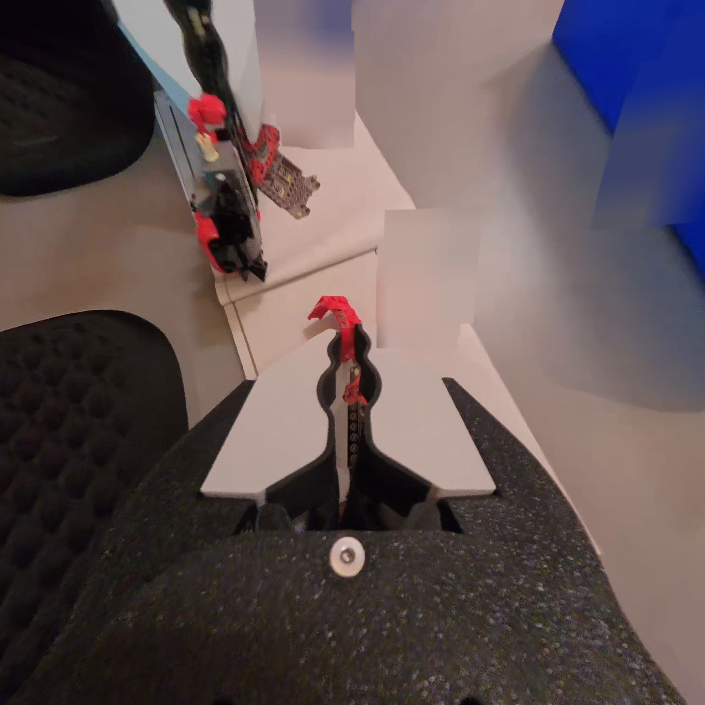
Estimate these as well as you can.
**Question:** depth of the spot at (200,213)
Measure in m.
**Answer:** Approximately 0.127 meters.

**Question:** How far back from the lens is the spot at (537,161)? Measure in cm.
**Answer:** About 19.5 centimeters from the camera.

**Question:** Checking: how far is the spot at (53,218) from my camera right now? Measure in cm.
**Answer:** Estimated at 19.6 centimeters.

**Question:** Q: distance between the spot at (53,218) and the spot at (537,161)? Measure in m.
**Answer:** 0.322 meters

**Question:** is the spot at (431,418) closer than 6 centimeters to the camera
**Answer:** No

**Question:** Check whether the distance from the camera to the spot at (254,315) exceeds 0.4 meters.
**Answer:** No

